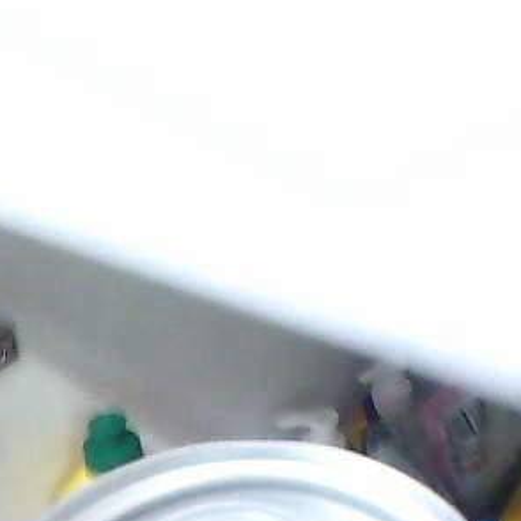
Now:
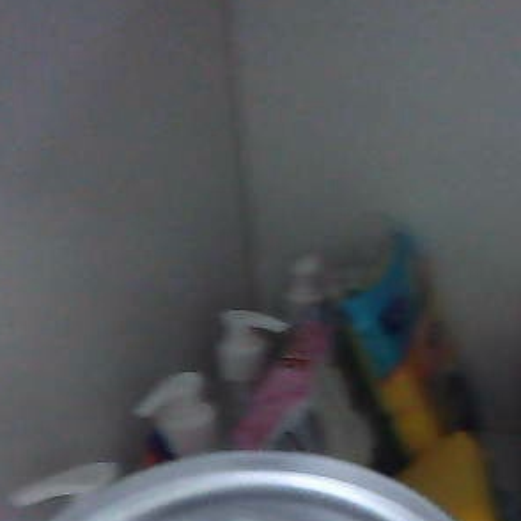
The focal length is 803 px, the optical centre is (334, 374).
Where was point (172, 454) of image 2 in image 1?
[379, 415]
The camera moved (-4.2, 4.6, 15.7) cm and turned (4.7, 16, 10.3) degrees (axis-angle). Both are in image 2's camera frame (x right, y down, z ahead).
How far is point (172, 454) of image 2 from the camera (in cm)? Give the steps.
Match in image 1: (379, 415)
Lens distortion: small
Without the rotation = (379, 415) rotated by (-4.7, -16, -10.3) degrees = (165, 495)
Shift in y = 495 - 454 = 41 px
Pixels from centre = 495 - 374 = 121 px
Depth = (focal length * move down - pixels from centre * move ahead) / shift = (803 * 4.6 - 121 * 15.7) / 41 = (3693.8 - 1899.7) / 41 = 1794.1 / 41 = 43.8 cm
